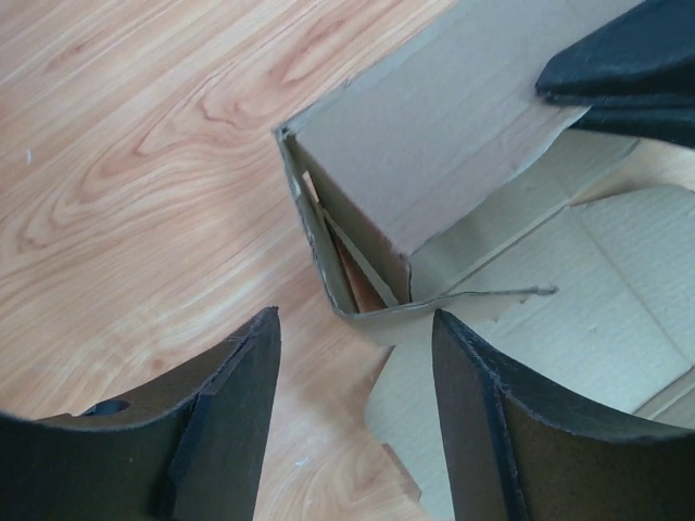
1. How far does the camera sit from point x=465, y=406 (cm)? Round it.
10
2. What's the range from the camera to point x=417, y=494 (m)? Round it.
0.22
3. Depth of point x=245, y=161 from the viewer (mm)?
243
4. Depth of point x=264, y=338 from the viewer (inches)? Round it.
5
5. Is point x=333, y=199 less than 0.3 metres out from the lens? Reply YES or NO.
YES
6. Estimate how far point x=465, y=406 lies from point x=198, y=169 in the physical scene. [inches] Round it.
8
